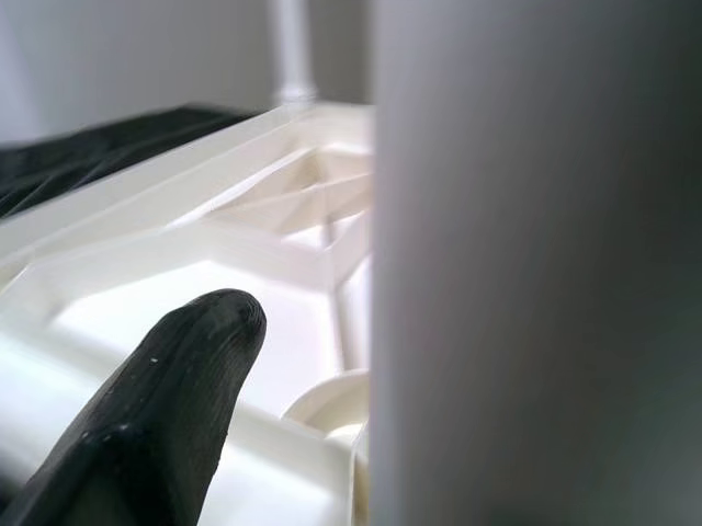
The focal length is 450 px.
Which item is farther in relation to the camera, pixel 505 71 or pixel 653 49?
pixel 505 71

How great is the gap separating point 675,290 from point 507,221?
1.46 inches

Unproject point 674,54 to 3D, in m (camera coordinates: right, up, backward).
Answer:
(0.055, 0.035, -0.076)

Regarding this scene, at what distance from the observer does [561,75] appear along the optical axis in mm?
91

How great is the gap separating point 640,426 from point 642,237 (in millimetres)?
47

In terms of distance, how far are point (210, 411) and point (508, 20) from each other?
0.350ft

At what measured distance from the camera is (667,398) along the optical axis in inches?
3.27

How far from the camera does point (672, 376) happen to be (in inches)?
3.20

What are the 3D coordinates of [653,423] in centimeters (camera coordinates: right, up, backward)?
(6.0, -3.3, -8.7)

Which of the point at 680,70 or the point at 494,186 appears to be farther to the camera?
the point at 494,186

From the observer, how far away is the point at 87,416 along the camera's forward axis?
0.061 m

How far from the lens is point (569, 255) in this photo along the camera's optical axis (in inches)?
3.73

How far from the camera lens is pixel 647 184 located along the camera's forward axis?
8.1 centimetres

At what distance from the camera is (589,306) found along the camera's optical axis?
3.56 inches

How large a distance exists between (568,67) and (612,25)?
1.0cm

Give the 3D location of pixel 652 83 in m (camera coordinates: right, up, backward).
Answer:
(0.052, 0.030, -0.077)

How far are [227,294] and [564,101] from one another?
81mm

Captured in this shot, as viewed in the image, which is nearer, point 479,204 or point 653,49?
point 653,49

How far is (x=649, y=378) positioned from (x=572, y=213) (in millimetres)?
35

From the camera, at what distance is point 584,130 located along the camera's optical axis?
87 millimetres

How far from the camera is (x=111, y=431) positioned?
0.190 ft
